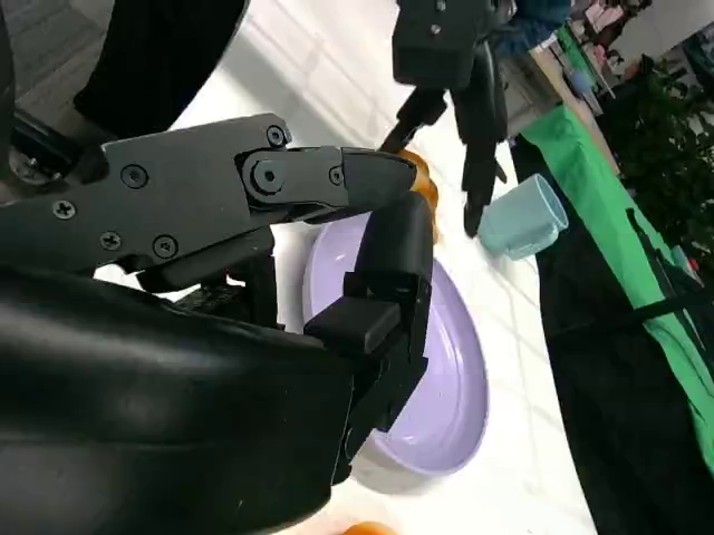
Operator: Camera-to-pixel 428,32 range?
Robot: roughly 249 mm
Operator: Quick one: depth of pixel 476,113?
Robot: roughly 294 mm
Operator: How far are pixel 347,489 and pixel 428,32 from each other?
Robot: roughly 263 mm
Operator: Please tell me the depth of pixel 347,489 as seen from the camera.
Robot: roughly 239 mm
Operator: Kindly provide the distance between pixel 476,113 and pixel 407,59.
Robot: roughly 66 mm
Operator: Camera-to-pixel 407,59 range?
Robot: roughly 258 mm
